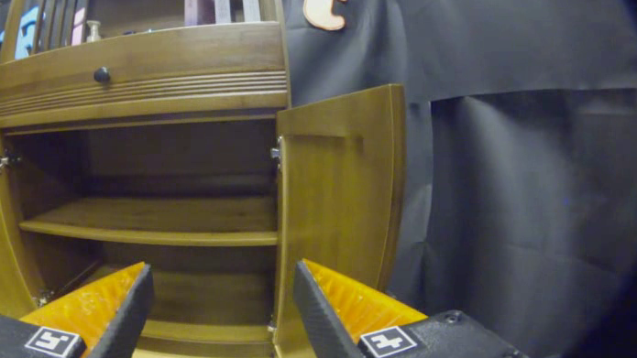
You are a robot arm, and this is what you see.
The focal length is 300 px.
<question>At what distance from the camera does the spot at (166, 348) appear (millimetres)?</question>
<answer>Approximately 493 mm.</answer>
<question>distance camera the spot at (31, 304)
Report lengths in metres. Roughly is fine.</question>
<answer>It's about 0.35 m away.</answer>
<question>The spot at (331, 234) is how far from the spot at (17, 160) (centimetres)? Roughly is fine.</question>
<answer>Just about 60 cm.</answer>
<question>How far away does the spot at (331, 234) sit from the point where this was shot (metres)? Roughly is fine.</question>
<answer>About 0.25 m from the camera.</answer>
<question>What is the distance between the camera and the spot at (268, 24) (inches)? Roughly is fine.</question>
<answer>It's about 15 in away.</answer>
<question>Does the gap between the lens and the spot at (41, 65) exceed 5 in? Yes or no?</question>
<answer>Yes.</answer>
